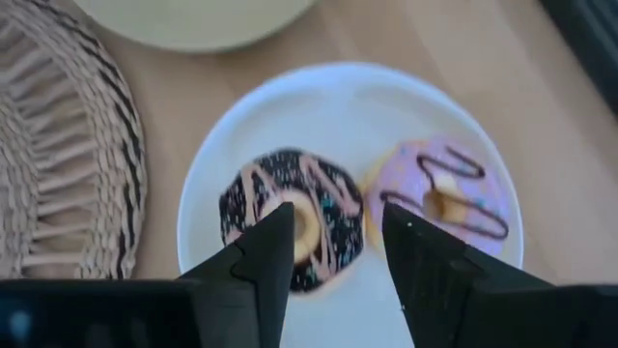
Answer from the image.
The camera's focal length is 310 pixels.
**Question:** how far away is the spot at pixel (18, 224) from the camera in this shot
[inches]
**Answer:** 7.3 inches

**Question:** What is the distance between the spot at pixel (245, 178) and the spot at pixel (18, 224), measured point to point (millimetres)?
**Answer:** 143 millimetres

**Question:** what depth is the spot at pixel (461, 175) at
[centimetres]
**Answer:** 17.6 centimetres

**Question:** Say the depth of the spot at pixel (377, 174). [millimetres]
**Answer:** 178 millimetres

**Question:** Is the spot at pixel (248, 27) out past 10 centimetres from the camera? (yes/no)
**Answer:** Yes

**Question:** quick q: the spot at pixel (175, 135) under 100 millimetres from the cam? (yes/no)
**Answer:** No

